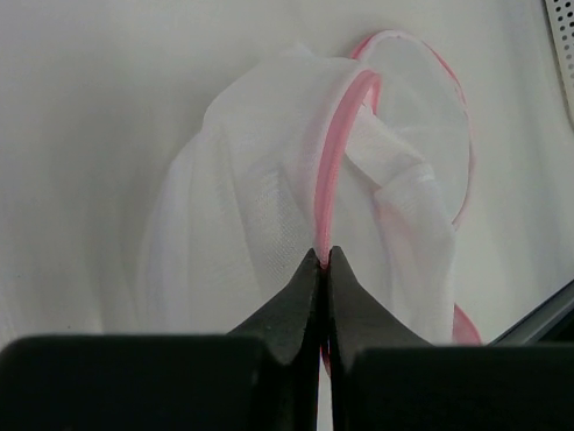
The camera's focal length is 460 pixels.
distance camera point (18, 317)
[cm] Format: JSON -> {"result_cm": 19}
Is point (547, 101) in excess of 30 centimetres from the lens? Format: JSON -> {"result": true}
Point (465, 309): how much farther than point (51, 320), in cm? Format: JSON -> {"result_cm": 16}
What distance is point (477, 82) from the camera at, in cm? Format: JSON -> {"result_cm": 40}
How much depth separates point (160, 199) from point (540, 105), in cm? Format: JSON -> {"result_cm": 25}
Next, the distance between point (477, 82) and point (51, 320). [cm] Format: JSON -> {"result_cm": 38}
